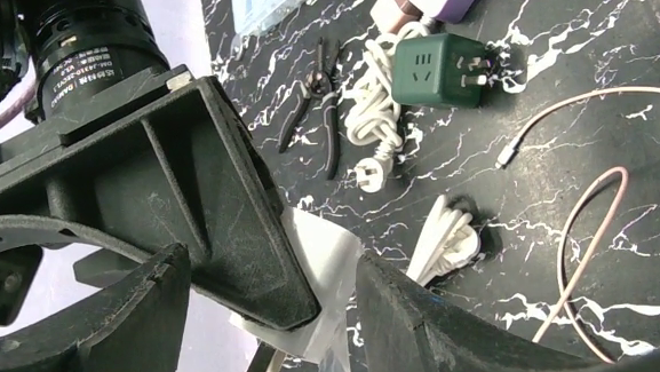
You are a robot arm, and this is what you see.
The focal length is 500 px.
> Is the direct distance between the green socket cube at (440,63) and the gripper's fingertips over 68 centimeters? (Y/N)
N
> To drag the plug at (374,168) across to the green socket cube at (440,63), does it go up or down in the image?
up
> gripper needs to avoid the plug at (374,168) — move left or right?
left
